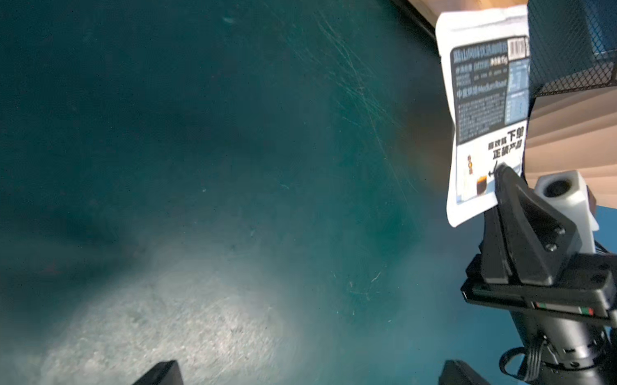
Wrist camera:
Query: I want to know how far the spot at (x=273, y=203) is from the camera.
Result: about 15.8 cm
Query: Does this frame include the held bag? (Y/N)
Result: Y
